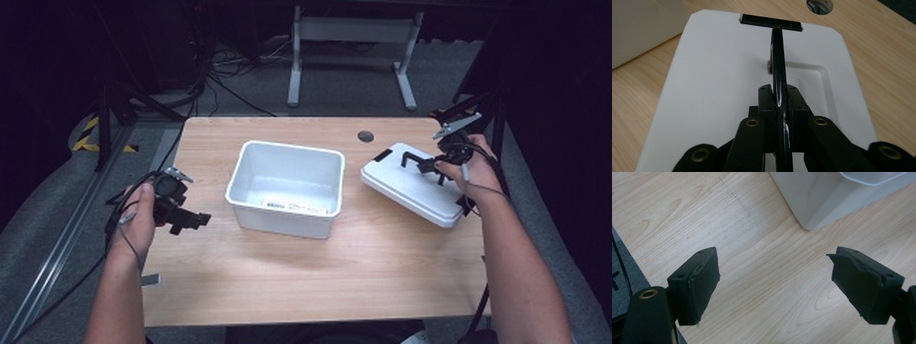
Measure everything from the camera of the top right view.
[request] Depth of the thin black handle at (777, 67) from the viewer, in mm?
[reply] Roughly 99 millimeters
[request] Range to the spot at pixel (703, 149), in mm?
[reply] Roughly 59 millimeters
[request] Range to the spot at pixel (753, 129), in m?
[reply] Roughly 0.067 meters
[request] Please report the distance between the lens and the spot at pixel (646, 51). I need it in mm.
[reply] Roughly 234 millimeters
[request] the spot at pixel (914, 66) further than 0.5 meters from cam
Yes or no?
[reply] No
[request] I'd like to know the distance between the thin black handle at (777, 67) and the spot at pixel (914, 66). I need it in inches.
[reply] Roughly 11.0 inches
